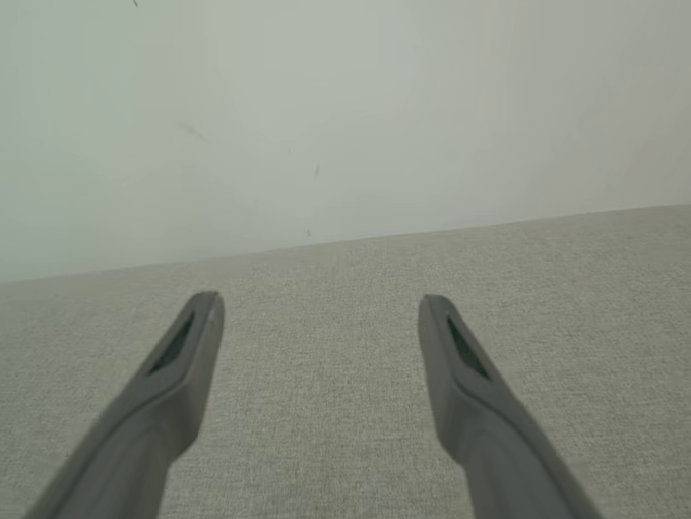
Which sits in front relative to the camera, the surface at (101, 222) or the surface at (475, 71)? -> the surface at (475, 71)
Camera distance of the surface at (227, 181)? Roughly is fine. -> about 689 millimeters
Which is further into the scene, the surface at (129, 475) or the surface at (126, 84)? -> the surface at (126, 84)
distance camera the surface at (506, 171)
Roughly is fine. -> about 680 millimeters
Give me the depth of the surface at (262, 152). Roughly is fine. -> about 669 millimeters
